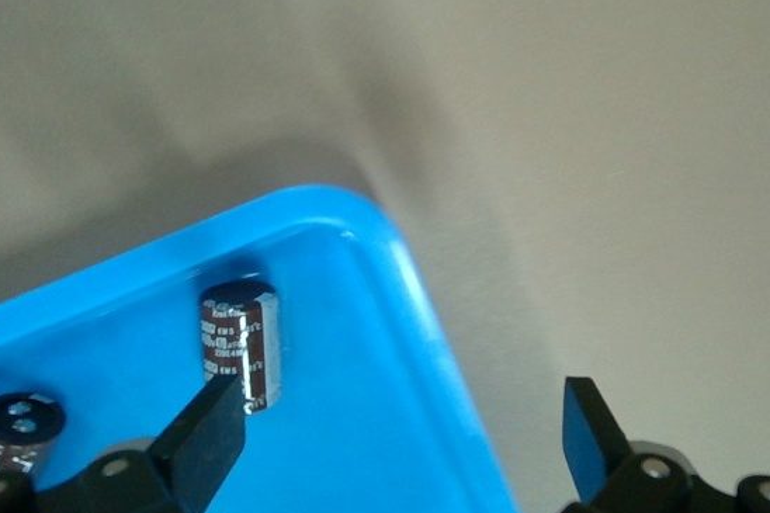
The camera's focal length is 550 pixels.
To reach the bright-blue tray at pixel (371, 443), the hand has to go left.
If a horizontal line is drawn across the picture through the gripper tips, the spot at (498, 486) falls below it.
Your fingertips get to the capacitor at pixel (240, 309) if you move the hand 6cm to the left, 2cm up and 4cm forward.
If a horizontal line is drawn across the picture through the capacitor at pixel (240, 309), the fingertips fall below it.
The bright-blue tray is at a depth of 26cm.
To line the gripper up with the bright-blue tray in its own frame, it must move 6cm down.
